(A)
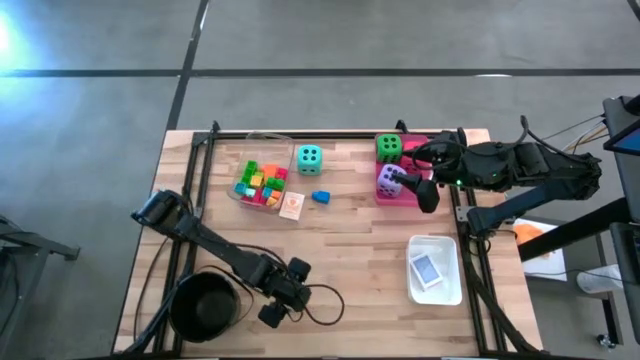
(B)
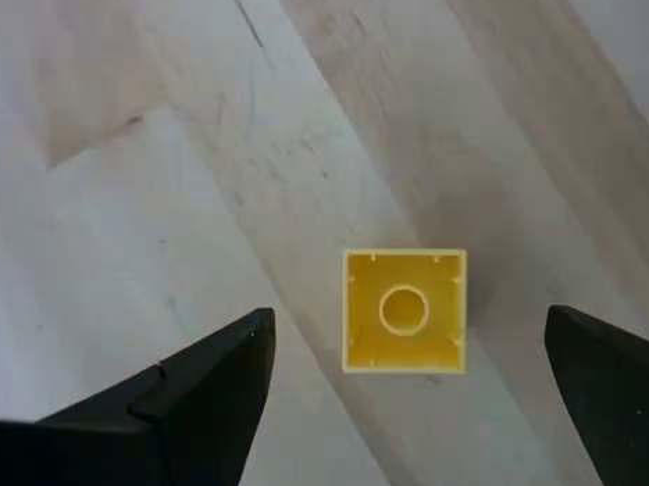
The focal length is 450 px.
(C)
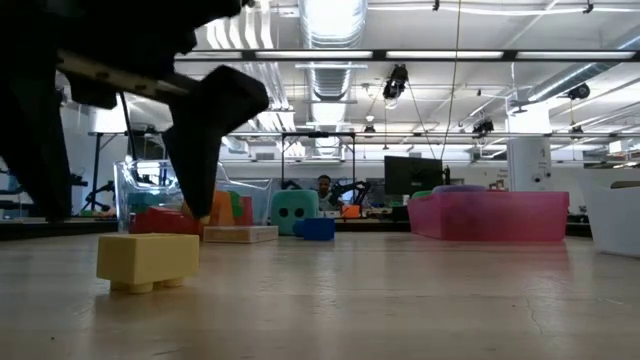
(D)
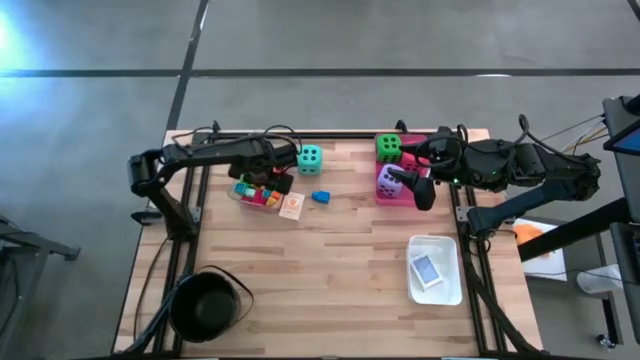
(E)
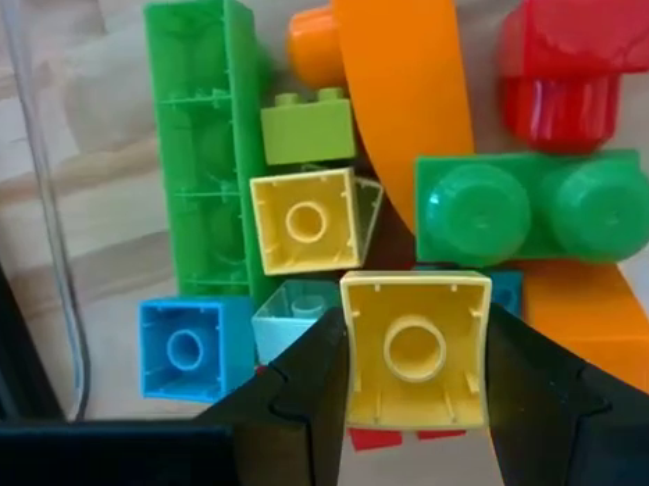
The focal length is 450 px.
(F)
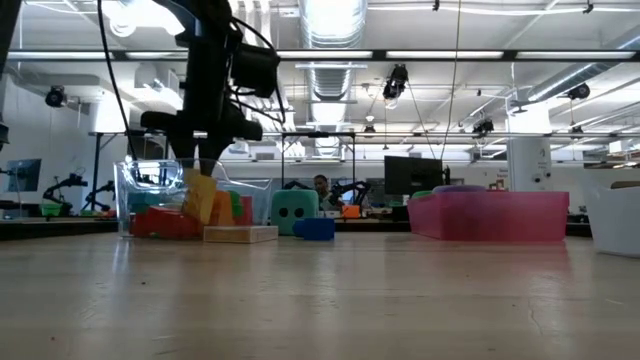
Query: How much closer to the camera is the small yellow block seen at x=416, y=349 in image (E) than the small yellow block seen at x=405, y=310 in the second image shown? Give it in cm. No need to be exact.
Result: 2 centimetres.
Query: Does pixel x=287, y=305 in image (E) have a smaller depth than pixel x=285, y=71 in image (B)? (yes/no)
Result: No.
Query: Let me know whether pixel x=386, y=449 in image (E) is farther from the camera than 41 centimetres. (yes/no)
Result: No.
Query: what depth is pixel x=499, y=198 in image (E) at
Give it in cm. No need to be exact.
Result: 11 centimetres.
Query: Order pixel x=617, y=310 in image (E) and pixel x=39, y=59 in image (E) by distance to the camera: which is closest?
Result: Pixel x=617, y=310 in image (E).
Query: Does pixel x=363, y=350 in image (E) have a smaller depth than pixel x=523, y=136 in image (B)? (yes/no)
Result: Yes.
